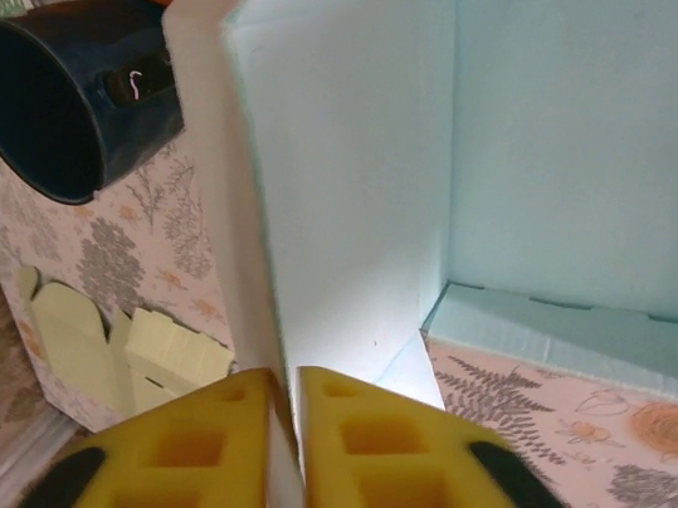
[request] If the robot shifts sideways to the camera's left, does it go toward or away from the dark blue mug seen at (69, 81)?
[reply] toward
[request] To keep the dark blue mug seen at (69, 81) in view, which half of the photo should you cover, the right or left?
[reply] right
